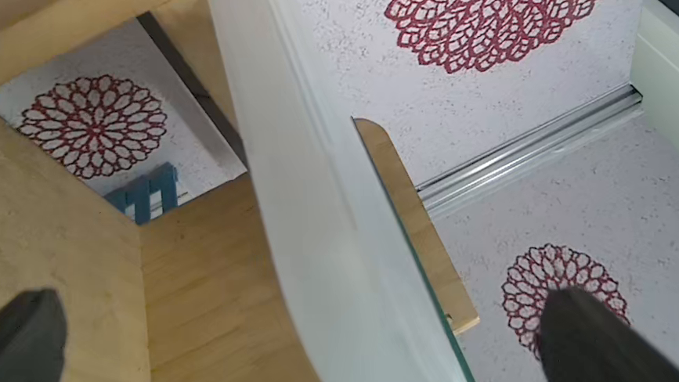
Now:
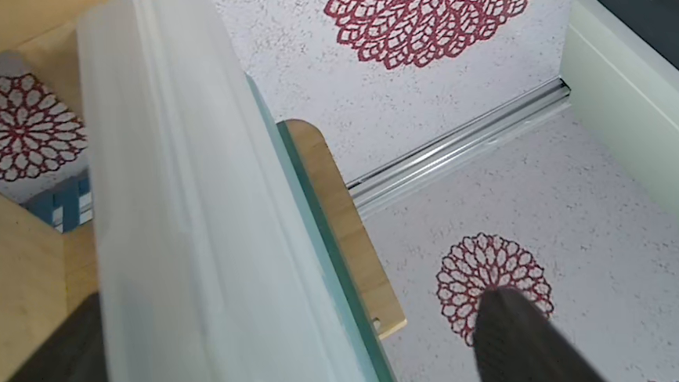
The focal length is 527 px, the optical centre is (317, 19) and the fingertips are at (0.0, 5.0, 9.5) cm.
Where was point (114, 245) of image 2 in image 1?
[263, 166]
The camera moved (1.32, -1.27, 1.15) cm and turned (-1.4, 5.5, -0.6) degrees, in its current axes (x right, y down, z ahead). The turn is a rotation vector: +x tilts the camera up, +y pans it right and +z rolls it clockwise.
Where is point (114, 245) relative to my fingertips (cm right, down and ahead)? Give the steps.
In image 1: (263, 166)
Lens distortion: small
With the camera's turn undone = (263, 166) rotated by (1.4, -5.5, 0.6) degrees = (210, 153)
Disparity in x = 210 - 114 = 96 px
Pixels from centre = 210 - 317 = -107 px
Depth = (focal length * move right - pixels from centre * move ahead) / disparity = (527 * 1.32 - (-107) * 1.15) / 96 = (695.64 - (-123.05)) / 96 = 818.69 / 96 = 8.5 cm
Right of the camera: about -3.3 cm
Down from the camera: about 3.4 cm
From the fingertips = (right, down, depth) - fingertips = (-3.3, 3.4, 8.5) - (0.0, 5.0, 9.5) = (-3.3, -1.6, -1.0) cm
Between the fingers? no
